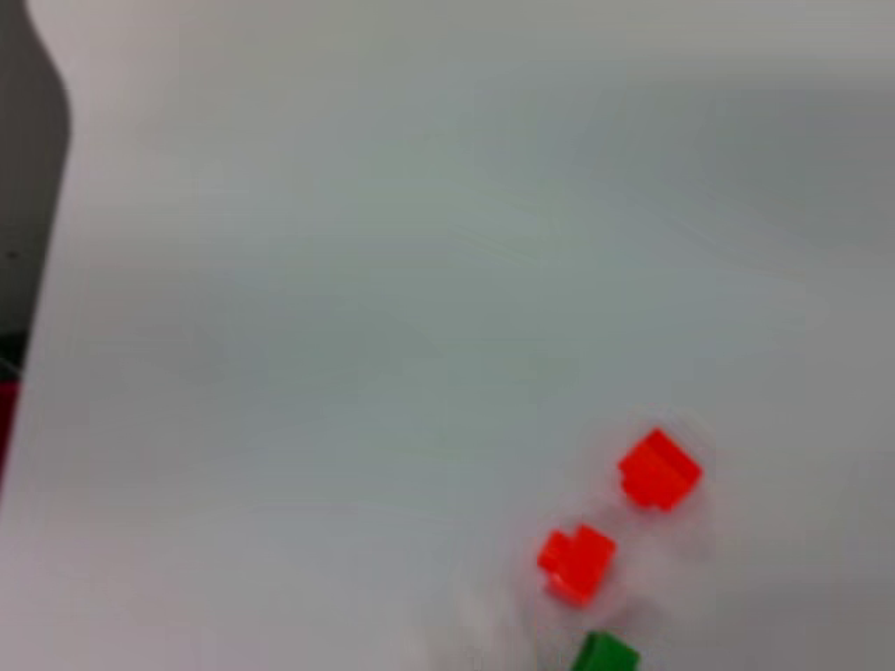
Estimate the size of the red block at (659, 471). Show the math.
Real size ≈ 1.7 cm
Edge pixels: (632, 499), (681, 449)
Apparent size = √((681 − 632)² + (499 − 449)²) = 70 px
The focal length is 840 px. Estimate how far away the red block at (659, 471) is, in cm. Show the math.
Distance from the camera = focal length × real size / apparent size = 840 × 1.7 / 70 = 20.4 cm
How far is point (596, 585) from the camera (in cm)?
18.9
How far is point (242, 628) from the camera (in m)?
0.197
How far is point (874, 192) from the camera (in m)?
0.236
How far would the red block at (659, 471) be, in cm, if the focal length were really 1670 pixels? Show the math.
Distance from the camera = focal length × real size / apparent size = 1670 × 1.7 / 70 = 40.6 cm
